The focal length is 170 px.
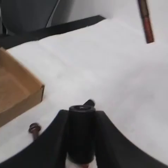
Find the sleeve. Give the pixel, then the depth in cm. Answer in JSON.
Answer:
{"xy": [81, 134], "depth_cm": 10.5}

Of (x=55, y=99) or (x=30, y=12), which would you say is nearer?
(x=55, y=99)

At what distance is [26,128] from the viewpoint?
29.3 centimetres

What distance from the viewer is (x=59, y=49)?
494mm

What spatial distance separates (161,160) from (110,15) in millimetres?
608

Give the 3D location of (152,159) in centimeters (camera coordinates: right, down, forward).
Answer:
(2.6, 2.8, 6.8)

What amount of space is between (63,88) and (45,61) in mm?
103

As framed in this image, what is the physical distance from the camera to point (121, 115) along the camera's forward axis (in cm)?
35.1

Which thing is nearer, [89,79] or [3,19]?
[89,79]

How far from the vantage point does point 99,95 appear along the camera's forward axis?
0.383 metres

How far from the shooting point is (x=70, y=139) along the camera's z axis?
0.349 ft

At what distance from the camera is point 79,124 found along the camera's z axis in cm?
10.5

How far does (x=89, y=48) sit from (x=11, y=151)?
359 millimetres

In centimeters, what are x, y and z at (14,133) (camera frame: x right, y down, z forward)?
(-11.2, 7.9, 28.3)

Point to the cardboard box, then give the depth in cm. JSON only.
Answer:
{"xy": [13, 109], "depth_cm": 28.2}

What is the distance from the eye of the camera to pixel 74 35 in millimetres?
570

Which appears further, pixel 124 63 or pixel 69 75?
pixel 124 63

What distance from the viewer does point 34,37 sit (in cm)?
51.5

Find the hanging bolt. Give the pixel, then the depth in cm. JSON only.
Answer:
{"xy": [146, 24], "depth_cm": 18.1}

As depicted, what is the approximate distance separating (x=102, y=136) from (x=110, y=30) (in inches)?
24.32
